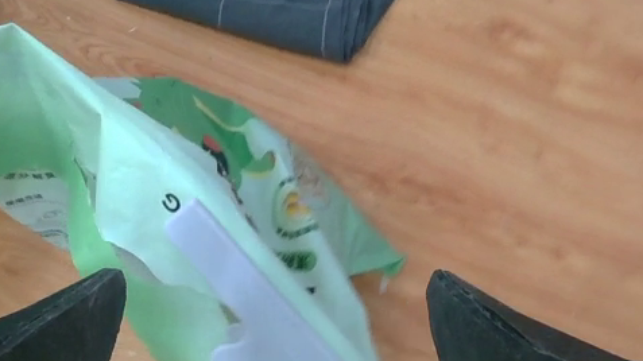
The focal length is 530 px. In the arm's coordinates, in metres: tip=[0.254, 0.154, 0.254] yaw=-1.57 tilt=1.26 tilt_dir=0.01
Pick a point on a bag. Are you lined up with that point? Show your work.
Bag: pixel (45, 125)
Spot straight below the gripper: (283, 323)
Error right in the image ≈ -0.105 m
Error up in the image ≈ 0.085 m
Image right, in the arm's axes = (cos(yaw), sin(yaw)) = (cos(-1.57), sin(-1.57)) = (0.001, -1.000)
Image up, in the arm's axes = (-sin(yaw), cos(yaw)) = (1.000, 0.001)
Move = error right · image right + error up · image up = -0.105 · (0.001, -1.000) + 0.085 · (1.000, 0.001) = (0.085, 0.105) m
New position = tip + move = (0.254, 0.154) + (0.085, 0.105) = (0.339, 0.259) m
Length of the move = √(0.085² + 0.105²) = 0.135 m
Lined up (within 0.02 m)? 0.135 ≥ 0.02, so no
